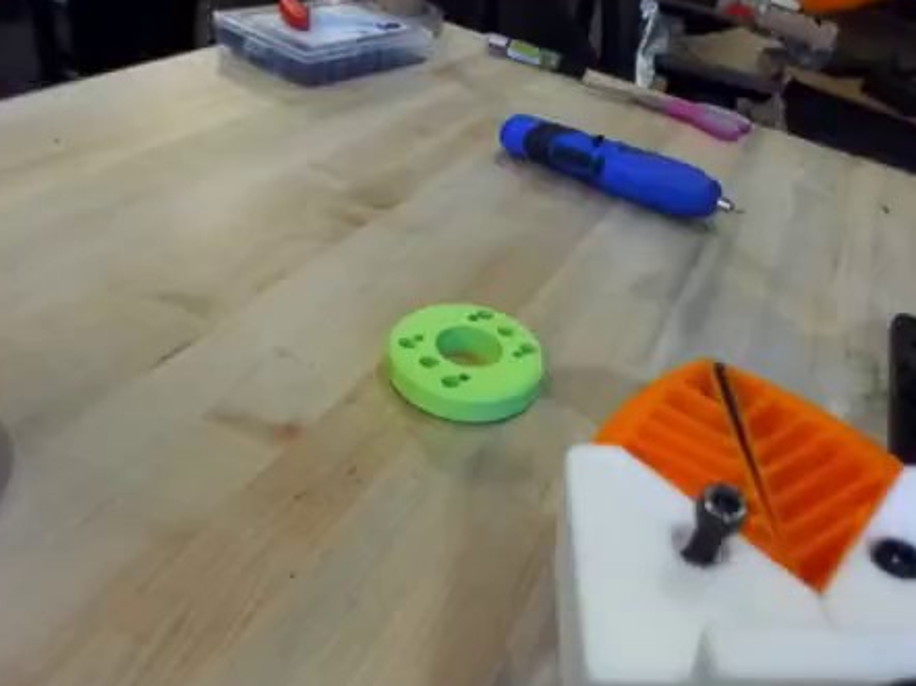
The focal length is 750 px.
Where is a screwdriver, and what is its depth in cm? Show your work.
Pixel: (614, 162)
Endpoints: (606, 194), (623, 143)
Size in pixels = √((623 - 606)² + (194 - 143)²) = 54 px
True size ≈ 4.5 cm
Depth = focal length · true size / size in pixels = 750 · 4.5 / 54 = 62.5 cm
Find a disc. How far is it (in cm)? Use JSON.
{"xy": [463, 363], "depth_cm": 43.6}
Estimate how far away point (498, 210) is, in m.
0.606
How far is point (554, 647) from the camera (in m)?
0.307
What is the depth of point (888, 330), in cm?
57.7
